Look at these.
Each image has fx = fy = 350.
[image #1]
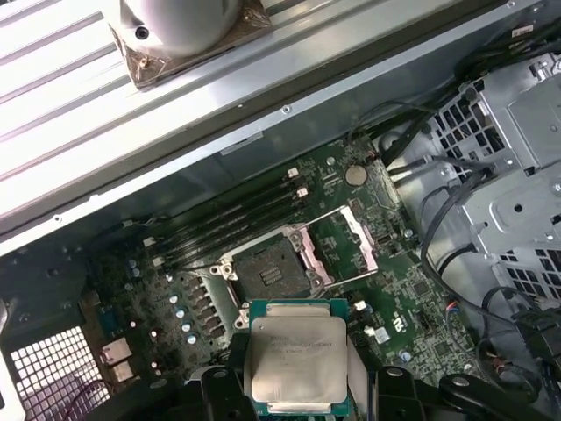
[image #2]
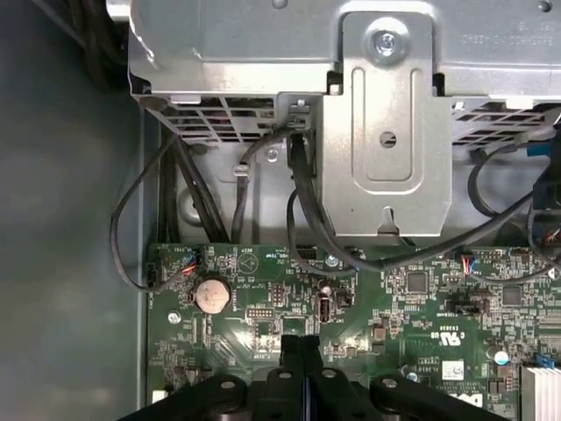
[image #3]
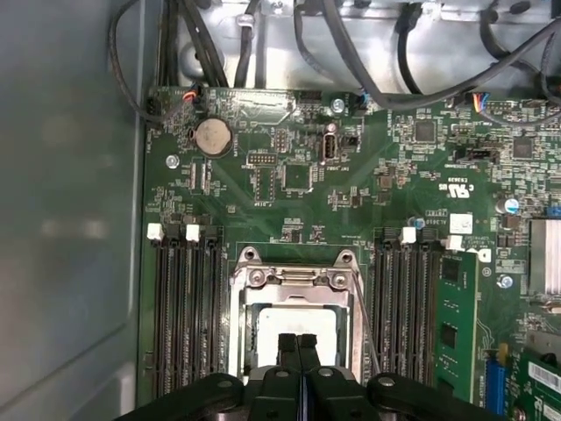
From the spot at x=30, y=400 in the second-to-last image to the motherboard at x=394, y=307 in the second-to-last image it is 0.180 m.
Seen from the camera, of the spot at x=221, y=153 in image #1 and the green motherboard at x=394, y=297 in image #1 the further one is the green motherboard at x=394, y=297 in image #1.
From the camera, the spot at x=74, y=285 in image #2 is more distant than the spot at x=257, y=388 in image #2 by 0.026 m.
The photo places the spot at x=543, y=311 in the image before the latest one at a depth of 0.209 m.
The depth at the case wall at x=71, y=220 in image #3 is 0.136 m.
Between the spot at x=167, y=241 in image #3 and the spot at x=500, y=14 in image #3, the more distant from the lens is the spot at x=500, y=14 in image #3.
